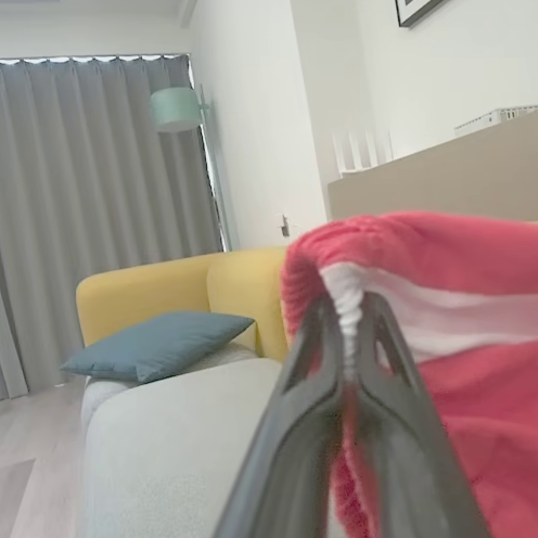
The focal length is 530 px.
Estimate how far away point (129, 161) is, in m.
3.591
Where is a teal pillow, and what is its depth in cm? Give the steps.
Location: (158, 346)
Edges: (89, 375), (240, 316)
Span in the image = sqrt((240 - 89)^2 + (375 - 316)^2) = 162 px
Real span: about 52.1 cm
Depth = focal length * real span / span in the image = 530 * 52.1 / 162 = 170.5 cm
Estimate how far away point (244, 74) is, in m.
2.658
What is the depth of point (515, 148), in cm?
110.2
